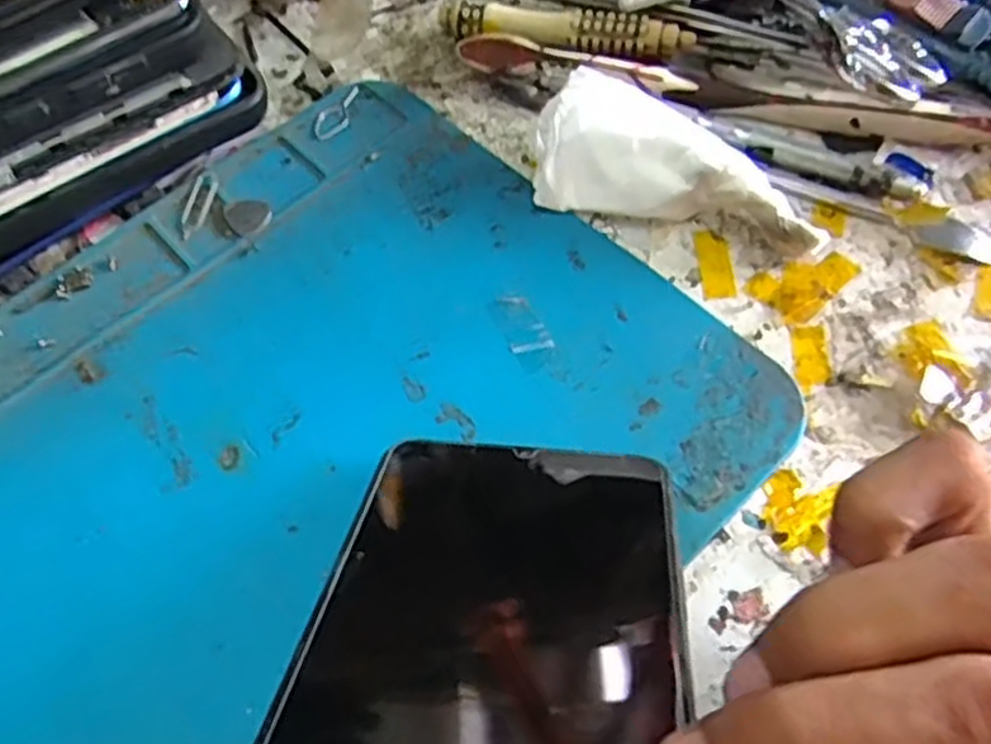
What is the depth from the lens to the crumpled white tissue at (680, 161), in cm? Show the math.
Opposite edges: (531, 180), (828, 237)
Real size parallel to the image plane: about 9.6 cm
Size in pixels = sqrt((828 - 531)^2 + (237 - 180)^2) = 302 px
Focal length: about 830 px
Distance = focal length * real size / size in pixels = 830 * 9.6 / 302 = 26.4 cm
